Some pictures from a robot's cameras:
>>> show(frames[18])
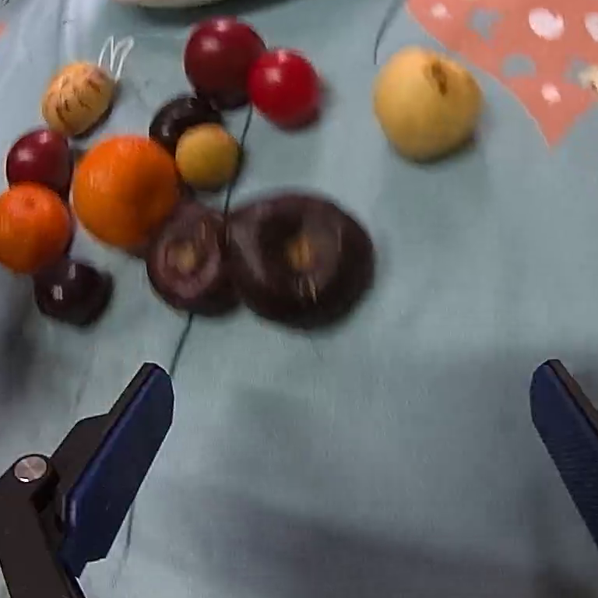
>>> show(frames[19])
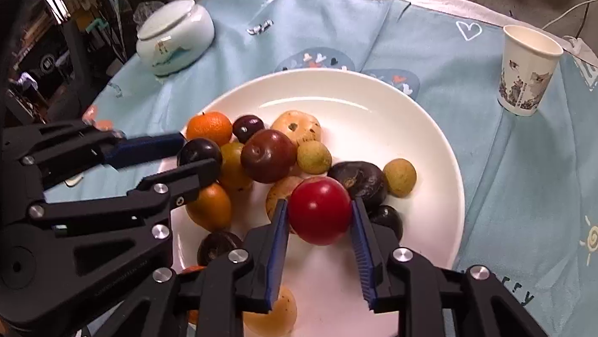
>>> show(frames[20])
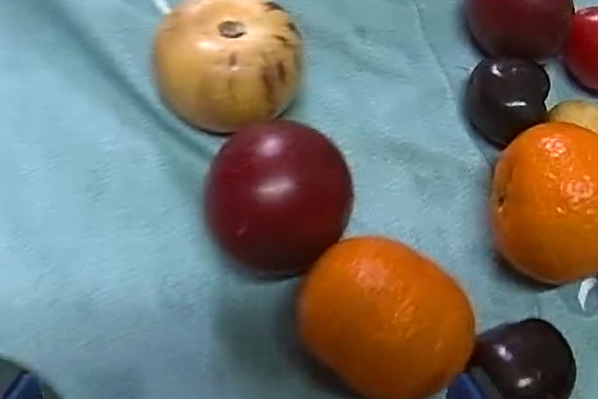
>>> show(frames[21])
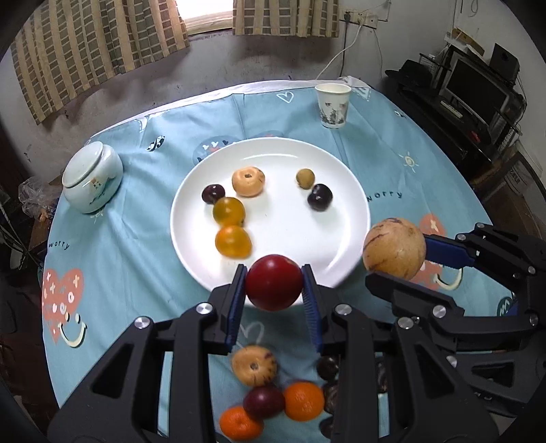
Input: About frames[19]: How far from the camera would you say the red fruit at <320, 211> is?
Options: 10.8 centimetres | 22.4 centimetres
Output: 10.8 centimetres
